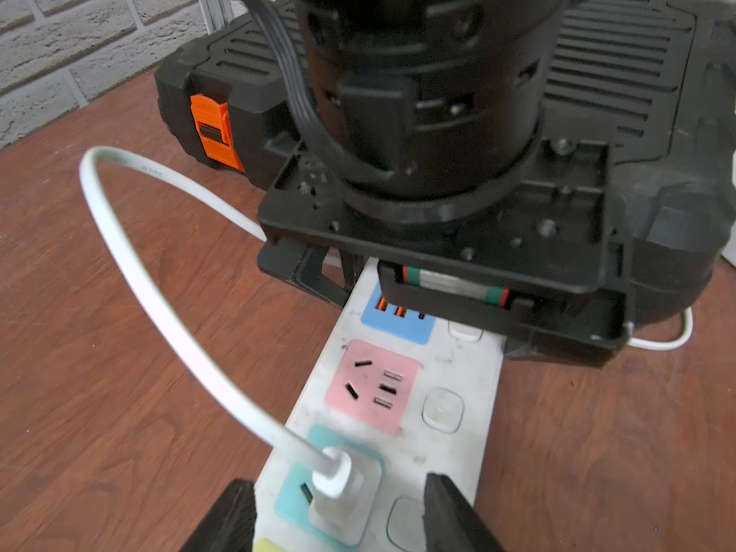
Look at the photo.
Is the target, the power strip @ (x=456, y=379), left or right of where the fingers are?
[1] right
[2] left
Answer:
[1]
Would the hand remain short of the power strip @ (x=456, y=379) following a 3 inches forward move along its axis?
[1] No
[2] Yes
Answer:
[1]
